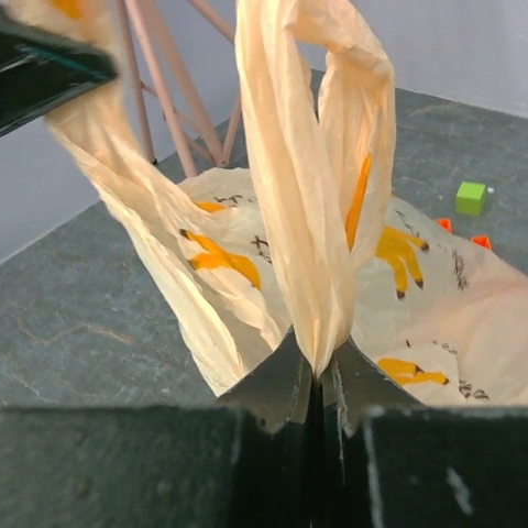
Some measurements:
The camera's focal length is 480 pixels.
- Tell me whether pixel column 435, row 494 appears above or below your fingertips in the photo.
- Below
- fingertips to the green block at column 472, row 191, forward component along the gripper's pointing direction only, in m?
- 0.294 m
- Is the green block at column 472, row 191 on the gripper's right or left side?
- Right
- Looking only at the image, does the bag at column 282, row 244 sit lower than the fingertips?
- No
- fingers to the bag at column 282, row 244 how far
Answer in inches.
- 2.1 in
